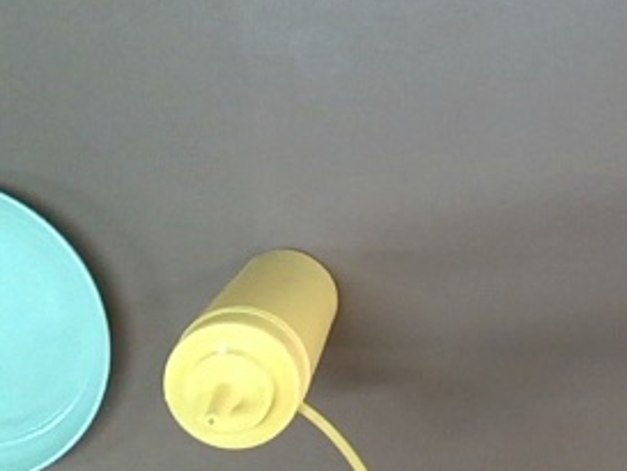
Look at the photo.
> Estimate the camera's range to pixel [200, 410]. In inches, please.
Estimated at 16.1 inches.
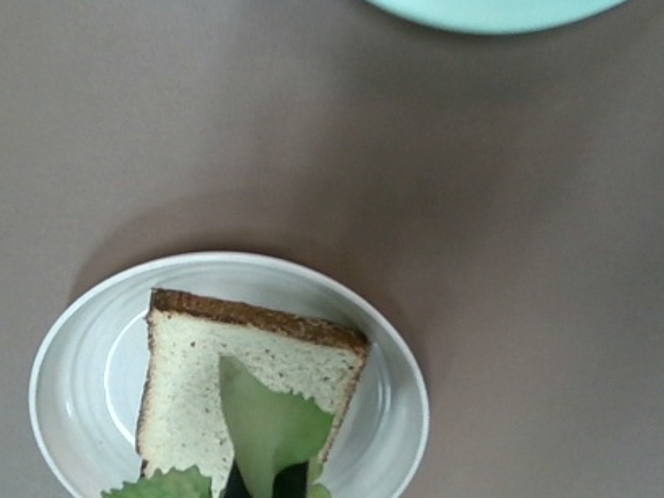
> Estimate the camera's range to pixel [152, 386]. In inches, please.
Estimated at 12.3 inches.
